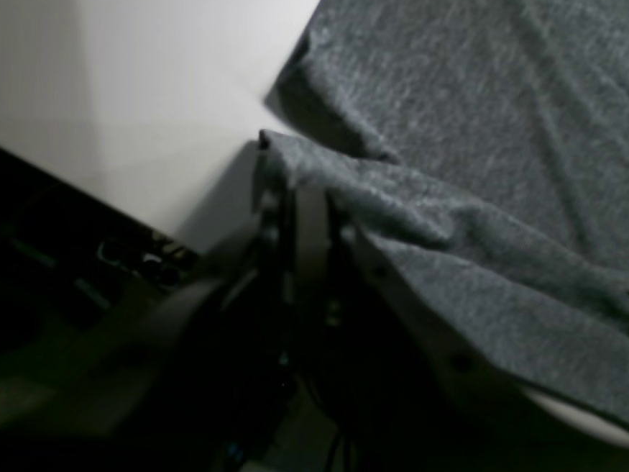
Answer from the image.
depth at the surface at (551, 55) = 227 mm.
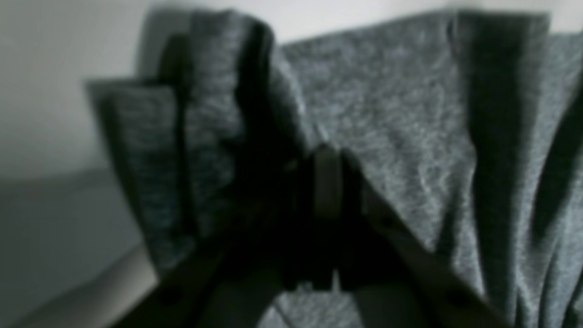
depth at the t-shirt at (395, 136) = 153 mm.
